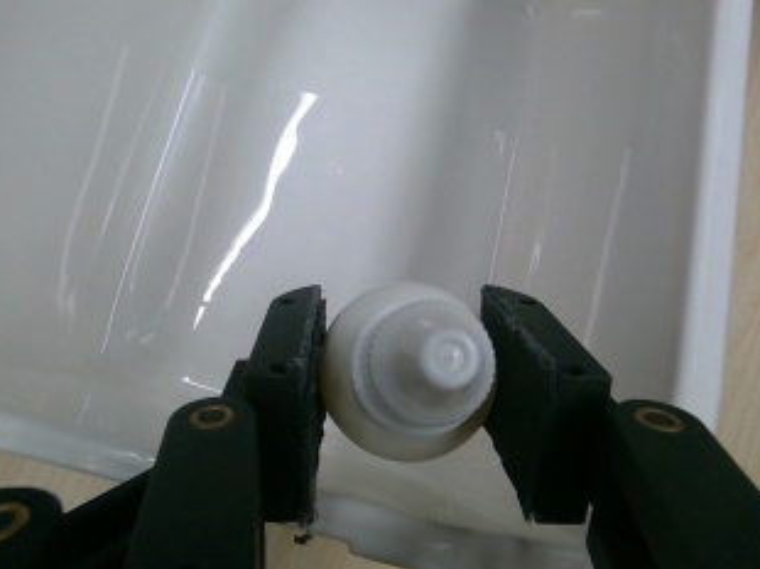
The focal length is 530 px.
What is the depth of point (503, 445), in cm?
8.8
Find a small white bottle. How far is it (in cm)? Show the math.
Position in the image: (408, 391)
Edge pixels: (409, 283), (409, 462)
Size in the image = 462 - 283 = 179 px
Actual size ≈ 3.0 cm
Depth = focal length * actual size / size in the image = 530 * 3.0 / 179 = 8.9 cm
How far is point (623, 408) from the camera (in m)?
0.072
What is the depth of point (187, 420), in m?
0.070
